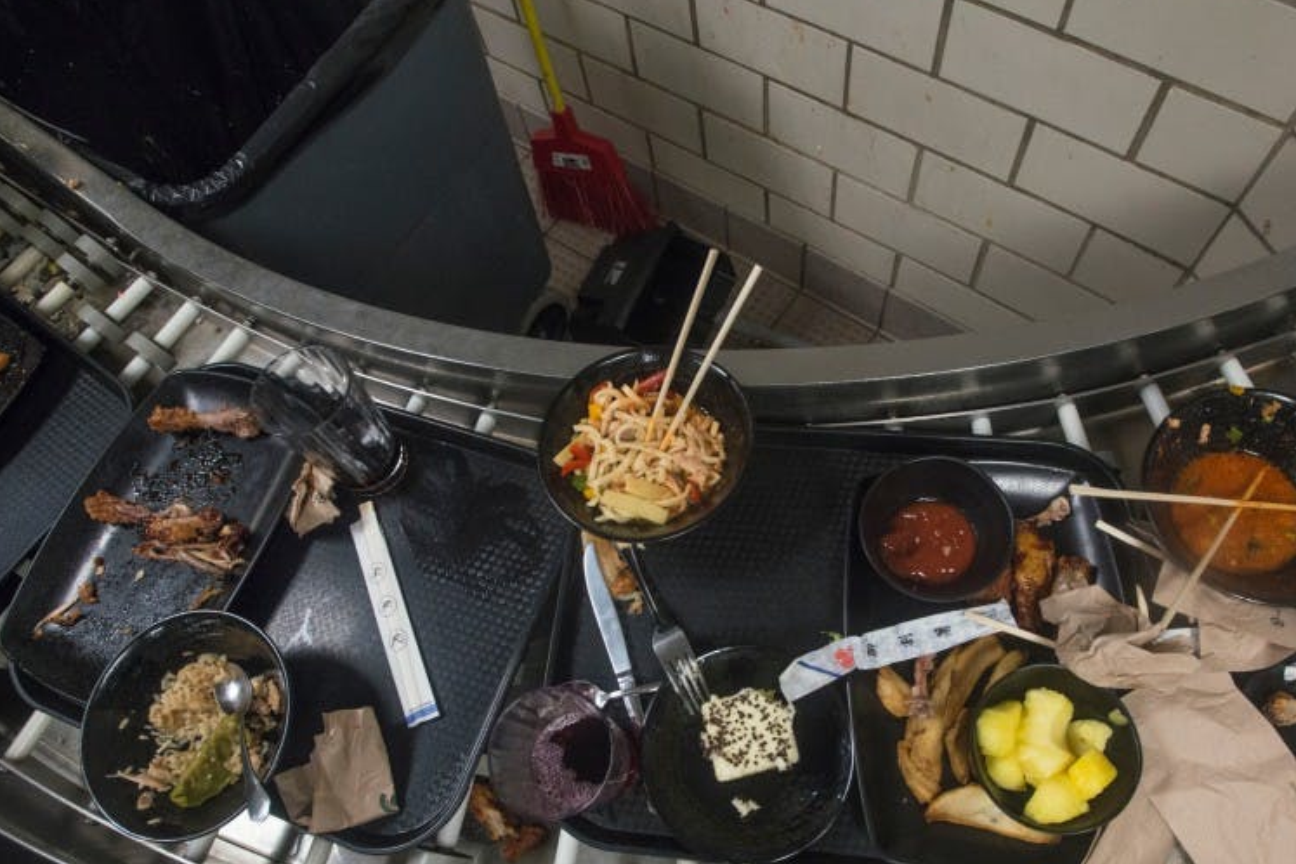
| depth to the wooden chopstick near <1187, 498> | 0.722 m |
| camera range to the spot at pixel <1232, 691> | 0.731 m |
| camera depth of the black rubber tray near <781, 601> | 0.841 m |
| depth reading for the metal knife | 0.818 m |
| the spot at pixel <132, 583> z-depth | 0.909 m |
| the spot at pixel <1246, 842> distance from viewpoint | 0.691 m |
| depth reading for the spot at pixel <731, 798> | 0.760 m |
